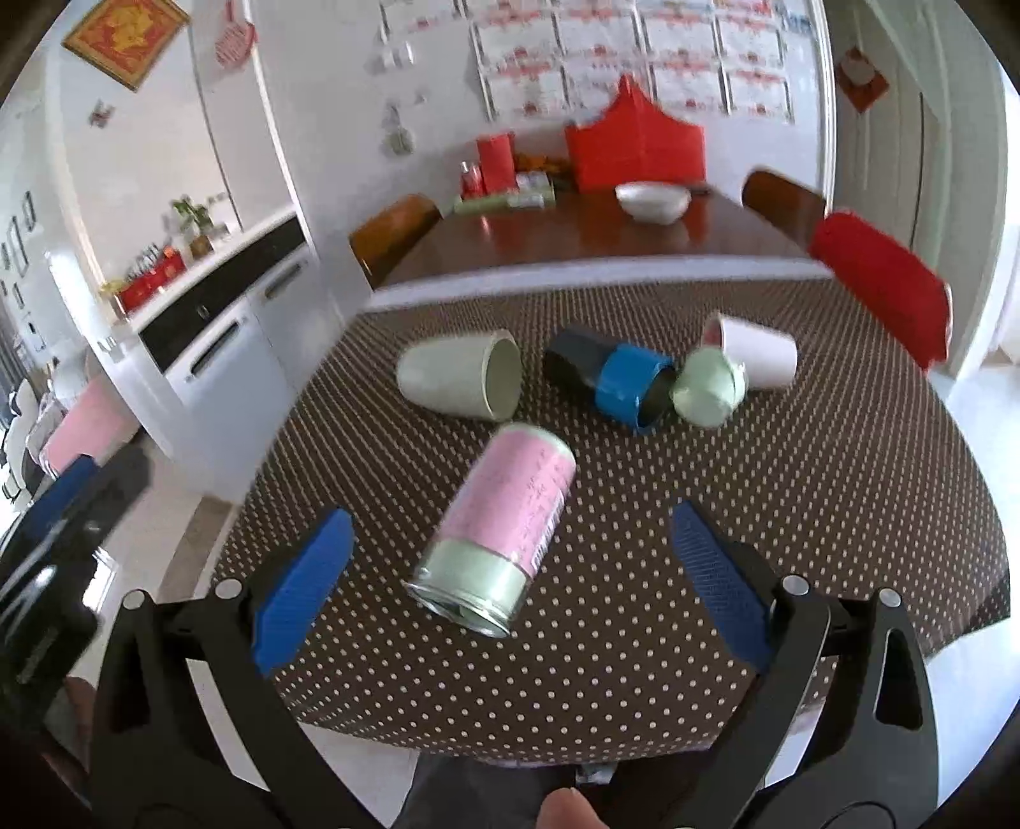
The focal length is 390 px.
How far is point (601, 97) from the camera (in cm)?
102.1
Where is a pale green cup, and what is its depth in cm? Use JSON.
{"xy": [462, 377], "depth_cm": 34.3}
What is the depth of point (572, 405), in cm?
38.3
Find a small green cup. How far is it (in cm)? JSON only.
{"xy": [707, 389], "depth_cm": 30.4}
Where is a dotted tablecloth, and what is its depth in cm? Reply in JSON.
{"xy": [796, 511], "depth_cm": 24.5}
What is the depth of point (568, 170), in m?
1.107
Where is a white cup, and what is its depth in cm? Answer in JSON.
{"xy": [758, 351], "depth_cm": 31.0}
